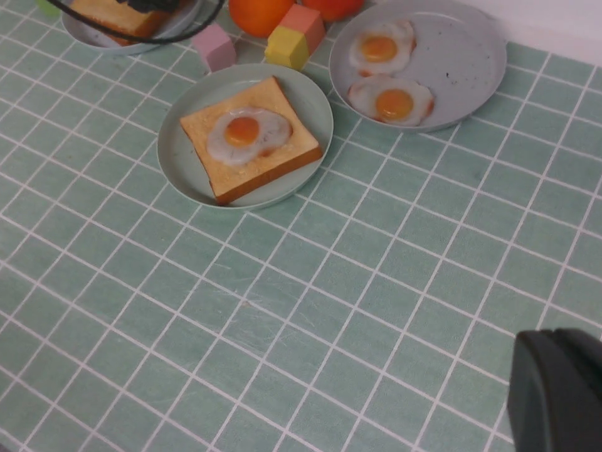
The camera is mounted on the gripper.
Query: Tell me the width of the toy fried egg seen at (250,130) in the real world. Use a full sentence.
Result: A gripper closing on the toy fried egg seen at (250,130) needs an opening of about 8.7 centimetres.
